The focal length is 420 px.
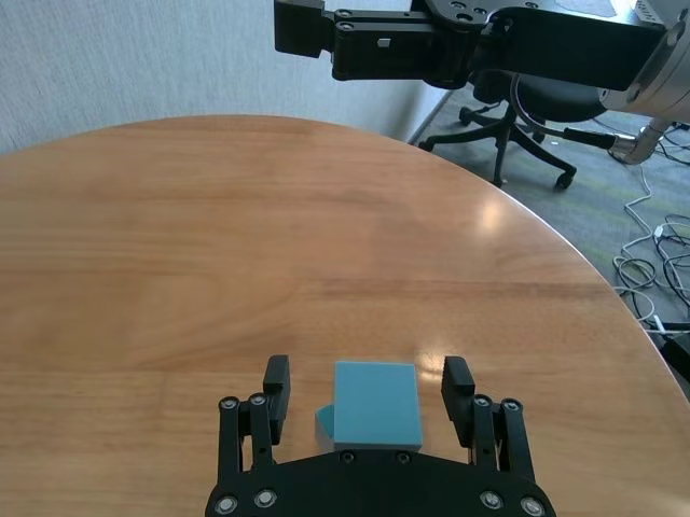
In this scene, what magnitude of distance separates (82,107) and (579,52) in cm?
46.8

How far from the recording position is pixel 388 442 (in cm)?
13.3

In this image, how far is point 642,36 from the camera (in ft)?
0.54

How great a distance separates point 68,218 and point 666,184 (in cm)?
218.9

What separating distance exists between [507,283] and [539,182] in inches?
64.31

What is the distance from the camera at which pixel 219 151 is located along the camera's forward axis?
0.41m

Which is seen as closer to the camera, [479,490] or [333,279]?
[479,490]

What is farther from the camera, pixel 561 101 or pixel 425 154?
pixel 561 101

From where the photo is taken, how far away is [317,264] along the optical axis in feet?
1.03

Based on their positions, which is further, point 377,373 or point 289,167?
point 289,167

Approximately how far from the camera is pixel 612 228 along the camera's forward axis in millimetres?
1569

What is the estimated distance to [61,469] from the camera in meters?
0.21

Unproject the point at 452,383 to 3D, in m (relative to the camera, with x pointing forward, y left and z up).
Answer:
(0.158, -0.042, -0.045)

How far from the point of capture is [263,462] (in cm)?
12.1

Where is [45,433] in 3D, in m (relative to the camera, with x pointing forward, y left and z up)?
(0.220, 0.154, -0.090)

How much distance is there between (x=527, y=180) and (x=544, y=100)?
457mm

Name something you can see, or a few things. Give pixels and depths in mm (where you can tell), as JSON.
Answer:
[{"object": "office chair", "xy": [519, 129]}, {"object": "top block", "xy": [374, 405], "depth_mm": 144}]

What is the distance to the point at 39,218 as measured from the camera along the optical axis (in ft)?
1.08
